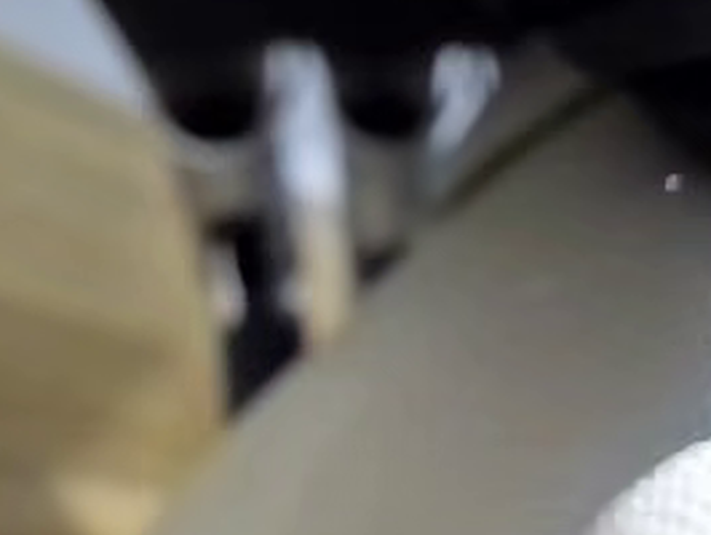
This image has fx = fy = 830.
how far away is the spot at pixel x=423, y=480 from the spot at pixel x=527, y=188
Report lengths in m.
0.033 meters.

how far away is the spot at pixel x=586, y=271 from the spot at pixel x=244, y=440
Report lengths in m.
0.039 meters.

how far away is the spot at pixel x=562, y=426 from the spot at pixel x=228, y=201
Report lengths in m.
0.069 meters.

